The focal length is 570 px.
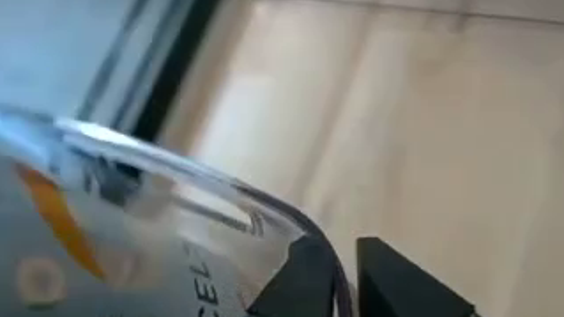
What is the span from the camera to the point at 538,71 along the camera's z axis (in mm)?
201

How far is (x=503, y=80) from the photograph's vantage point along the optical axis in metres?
0.206

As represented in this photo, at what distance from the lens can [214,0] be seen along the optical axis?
0.301 metres

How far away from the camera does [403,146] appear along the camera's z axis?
215 mm

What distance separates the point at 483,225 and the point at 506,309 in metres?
0.028

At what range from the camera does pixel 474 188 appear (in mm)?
195

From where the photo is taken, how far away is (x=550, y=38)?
0.204 meters

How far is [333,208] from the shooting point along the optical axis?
219 millimetres

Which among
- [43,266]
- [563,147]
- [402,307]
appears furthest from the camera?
[563,147]

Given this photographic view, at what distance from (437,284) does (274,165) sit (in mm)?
160

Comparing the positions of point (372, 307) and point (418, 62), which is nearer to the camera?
point (372, 307)

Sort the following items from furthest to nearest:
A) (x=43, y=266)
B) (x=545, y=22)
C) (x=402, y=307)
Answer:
(x=545, y=22), (x=43, y=266), (x=402, y=307)

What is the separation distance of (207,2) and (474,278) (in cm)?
19.7

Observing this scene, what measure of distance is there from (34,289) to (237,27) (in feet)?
0.689

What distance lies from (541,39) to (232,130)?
0.132m

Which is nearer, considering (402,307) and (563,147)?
(402,307)

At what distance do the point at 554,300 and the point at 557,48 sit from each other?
0.089m

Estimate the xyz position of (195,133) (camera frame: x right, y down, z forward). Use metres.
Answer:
(-0.040, -0.011, 0.269)

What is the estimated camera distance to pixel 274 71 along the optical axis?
0.261 metres

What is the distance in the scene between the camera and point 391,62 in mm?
233

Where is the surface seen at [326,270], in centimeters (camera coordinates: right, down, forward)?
(0.7, 1.7, 8.9)

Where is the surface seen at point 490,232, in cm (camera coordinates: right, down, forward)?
(6.9, 2.4, 18.6)

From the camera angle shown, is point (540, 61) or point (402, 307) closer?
point (402, 307)
